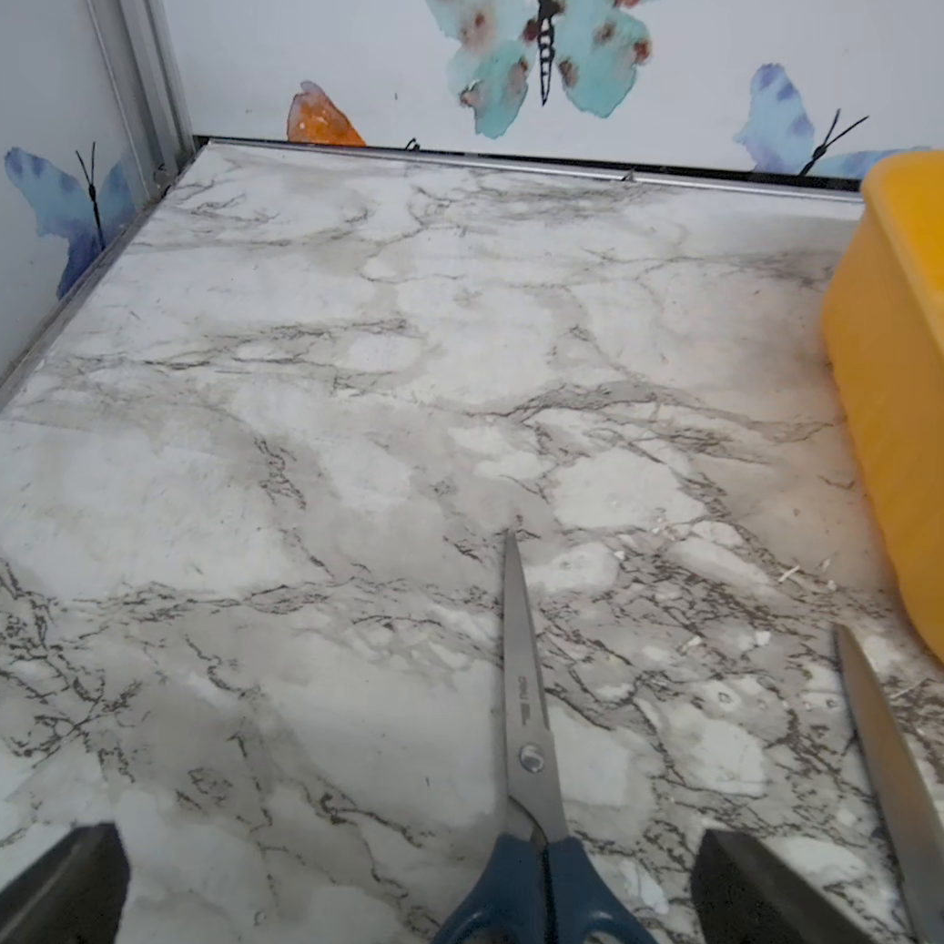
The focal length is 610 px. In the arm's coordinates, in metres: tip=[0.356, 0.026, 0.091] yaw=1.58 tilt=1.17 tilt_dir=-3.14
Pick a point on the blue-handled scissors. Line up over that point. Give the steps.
Blue-handled scissors: pixel (540, 897)
Where the gripper would land: (403, 941)
Error right in the image: about 0.035 m
Error up in the image: about 0.008 m
Image right, in the arm's axes = (cos(yaw), sin(yaw)) = (cos(1.58), sin(1.58)) = (-0.009, 1.000)
Image up, in the arm's axes = (-sin(yaw), cos(yaw)) = (-1.000, -0.009)
Move = error right * image right + error up * image up = 0.035 * (-0.009, 1.000) + 0.008 * (-1.000, -0.009) = (-0.008, 0.035) m
Target = tip + move = (0.356, 0.026) + (-0.008, 0.035) = (0.348, 0.061) m
Distance to move = sqrt((-0.008)^2 + 0.035^2) = 0.036 m
Already lined up (within 0.02 m)? 0.036 >= 0.02, so no
